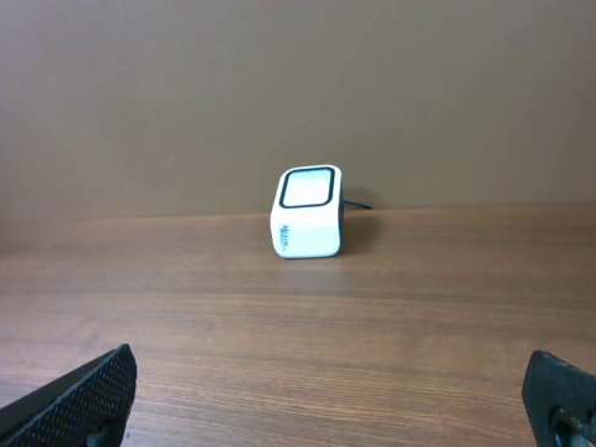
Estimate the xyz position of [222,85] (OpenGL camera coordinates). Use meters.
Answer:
(-0.112, 0.210, -0.619)

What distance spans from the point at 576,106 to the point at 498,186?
141mm

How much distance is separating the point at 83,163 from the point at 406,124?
1.911ft

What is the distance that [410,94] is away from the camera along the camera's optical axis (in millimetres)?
544

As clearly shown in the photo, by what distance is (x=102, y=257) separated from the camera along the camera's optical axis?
65.0cm

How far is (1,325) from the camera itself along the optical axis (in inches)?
20.32

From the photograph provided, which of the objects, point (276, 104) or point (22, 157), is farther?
point (22, 157)

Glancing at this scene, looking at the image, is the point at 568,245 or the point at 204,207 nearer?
the point at 568,245

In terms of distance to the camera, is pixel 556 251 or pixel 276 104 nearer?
pixel 556 251

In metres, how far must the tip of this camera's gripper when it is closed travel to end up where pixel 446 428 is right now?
0.229

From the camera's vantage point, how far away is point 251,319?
43.2cm

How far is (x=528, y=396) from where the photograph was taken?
0.293ft

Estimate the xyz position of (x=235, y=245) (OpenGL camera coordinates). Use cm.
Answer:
(-9.0, -3.2, -60.2)

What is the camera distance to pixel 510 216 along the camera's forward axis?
532mm

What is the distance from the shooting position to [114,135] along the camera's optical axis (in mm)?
719

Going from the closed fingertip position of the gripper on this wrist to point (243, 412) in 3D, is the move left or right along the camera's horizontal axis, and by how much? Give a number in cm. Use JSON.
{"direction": "left", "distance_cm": 4.9}

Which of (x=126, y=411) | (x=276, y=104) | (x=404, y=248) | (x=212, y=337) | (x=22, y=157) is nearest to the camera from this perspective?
(x=126, y=411)

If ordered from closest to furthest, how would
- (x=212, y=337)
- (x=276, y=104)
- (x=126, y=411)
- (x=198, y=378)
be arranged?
(x=126, y=411)
(x=198, y=378)
(x=212, y=337)
(x=276, y=104)

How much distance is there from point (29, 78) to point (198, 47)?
0.329 metres

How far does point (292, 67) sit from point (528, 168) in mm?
363

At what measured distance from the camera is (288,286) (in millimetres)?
477

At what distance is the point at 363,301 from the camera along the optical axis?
425 millimetres

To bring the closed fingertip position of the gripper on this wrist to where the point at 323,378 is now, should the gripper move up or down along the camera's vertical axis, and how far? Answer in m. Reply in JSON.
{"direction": "down", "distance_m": 0.095}

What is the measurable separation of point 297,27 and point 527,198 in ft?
1.328

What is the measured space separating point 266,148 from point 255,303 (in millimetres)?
281

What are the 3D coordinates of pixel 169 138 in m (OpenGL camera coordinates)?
(-0.212, 0.142, -0.689)

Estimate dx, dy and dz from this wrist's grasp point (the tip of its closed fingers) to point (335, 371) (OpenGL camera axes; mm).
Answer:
(25, -92, -246)
